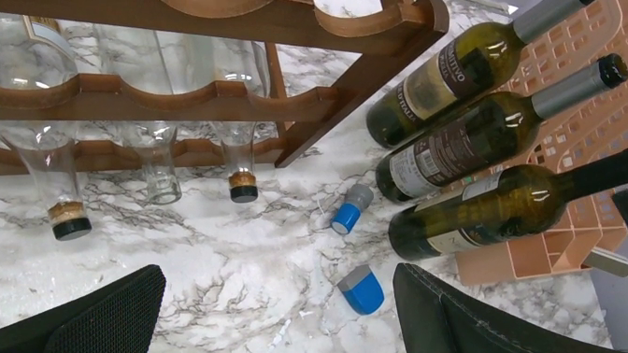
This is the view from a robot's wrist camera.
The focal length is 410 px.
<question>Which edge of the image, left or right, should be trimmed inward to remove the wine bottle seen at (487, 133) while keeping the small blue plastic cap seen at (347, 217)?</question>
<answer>Right</answer>
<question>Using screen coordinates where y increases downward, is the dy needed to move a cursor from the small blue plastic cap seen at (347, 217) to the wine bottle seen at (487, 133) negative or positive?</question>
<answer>Negative</answer>
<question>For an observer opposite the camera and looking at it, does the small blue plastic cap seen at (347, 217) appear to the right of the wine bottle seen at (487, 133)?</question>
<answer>Yes</answer>
